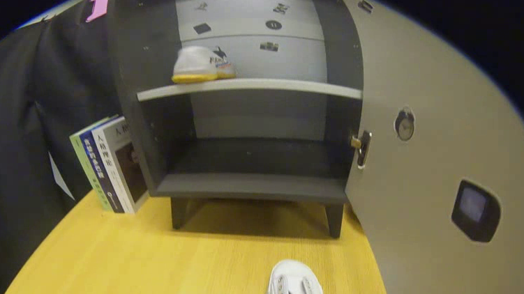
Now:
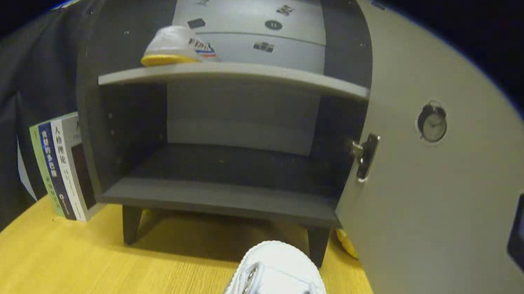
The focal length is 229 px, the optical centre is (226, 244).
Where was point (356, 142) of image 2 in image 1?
[355, 136]
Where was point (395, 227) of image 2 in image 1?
[384, 204]
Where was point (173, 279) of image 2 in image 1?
[219, 254]
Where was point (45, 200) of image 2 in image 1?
[87, 199]
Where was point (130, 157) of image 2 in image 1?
[170, 156]
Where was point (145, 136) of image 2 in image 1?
[179, 137]
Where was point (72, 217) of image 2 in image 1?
[121, 211]
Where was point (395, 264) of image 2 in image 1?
[386, 231]
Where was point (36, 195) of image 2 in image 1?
[75, 195]
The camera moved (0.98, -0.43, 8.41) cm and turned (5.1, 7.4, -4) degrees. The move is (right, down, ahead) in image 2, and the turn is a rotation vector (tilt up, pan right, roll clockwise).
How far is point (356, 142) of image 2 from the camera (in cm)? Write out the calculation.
Match in image 1: (355, 136)
Lens distortion: too large to triangulate
Depth by eye ≈ 22.6 cm
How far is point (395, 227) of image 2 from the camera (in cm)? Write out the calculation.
Match in image 1: (384, 204)
Lens distortion: too large to triangulate
Depth by eye ≈ 16.4 cm
